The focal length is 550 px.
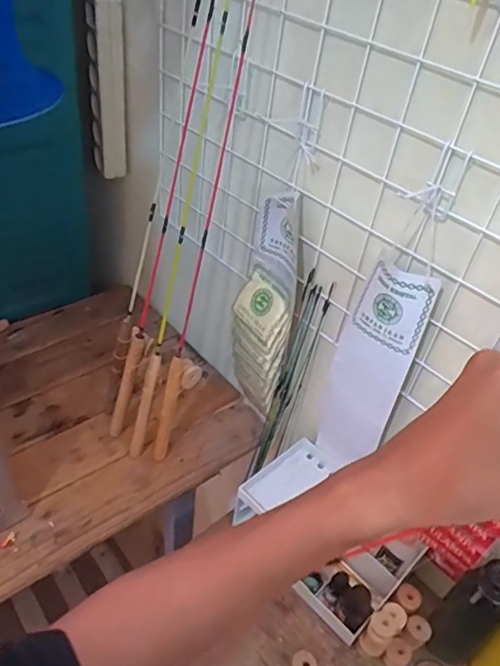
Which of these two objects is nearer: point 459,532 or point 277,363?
point 459,532

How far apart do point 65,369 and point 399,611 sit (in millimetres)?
620

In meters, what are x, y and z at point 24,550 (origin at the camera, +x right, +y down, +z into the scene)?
(-0.281, 0.271, 0.682)

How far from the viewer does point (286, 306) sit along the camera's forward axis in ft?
2.414

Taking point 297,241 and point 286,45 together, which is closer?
point 286,45

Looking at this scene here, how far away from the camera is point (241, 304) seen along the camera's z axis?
31.01 inches

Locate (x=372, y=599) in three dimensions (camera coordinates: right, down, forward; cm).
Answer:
(16.1, 35.0, 72.7)

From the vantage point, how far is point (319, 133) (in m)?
0.626

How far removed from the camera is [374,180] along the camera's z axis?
0.605 m

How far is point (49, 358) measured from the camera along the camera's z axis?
0.941 meters

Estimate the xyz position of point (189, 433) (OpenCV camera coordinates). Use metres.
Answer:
(-0.093, 0.156, 0.851)

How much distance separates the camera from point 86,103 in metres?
0.869

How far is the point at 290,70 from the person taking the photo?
0.628 meters

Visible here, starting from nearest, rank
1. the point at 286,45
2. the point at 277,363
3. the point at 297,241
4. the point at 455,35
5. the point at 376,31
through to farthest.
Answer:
the point at 455,35 → the point at 376,31 → the point at 286,45 → the point at 297,241 → the point at 277,363

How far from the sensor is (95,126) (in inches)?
35.76

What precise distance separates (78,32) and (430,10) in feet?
1.743

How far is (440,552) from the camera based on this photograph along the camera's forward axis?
72.2cm

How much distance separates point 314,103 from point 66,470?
0.583 metres

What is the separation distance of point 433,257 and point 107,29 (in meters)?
0.590

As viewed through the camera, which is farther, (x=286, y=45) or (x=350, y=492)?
(x=286, y=45)

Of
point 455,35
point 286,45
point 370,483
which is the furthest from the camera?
point 286,45

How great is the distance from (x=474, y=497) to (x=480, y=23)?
40.3 centimetres

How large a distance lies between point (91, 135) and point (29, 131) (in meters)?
0.121
